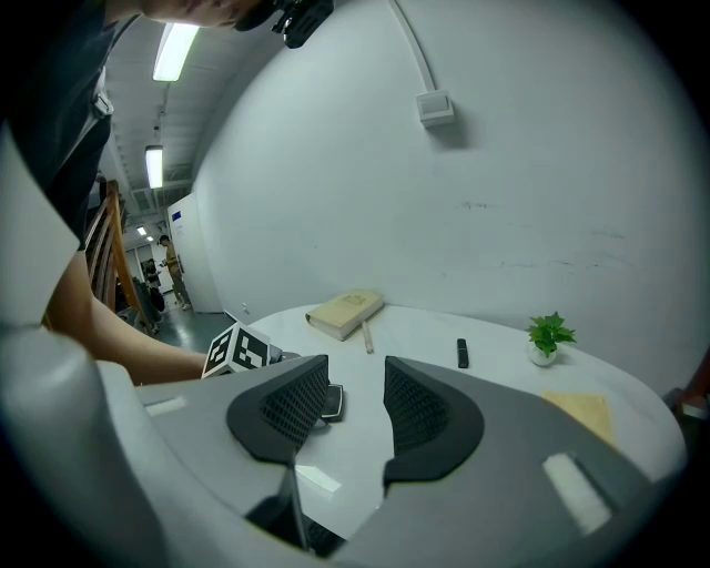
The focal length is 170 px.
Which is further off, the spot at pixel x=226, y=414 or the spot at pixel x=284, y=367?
the spot at pixel x=284, y=367

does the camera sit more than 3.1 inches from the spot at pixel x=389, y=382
yep

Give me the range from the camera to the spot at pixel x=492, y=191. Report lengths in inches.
roughly 12.8 inches

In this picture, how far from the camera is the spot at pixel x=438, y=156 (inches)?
roughly 14.3 inches

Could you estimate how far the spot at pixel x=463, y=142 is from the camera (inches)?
roughly 12.4 inches

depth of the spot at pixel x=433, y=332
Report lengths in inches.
roughly 16.3 inches

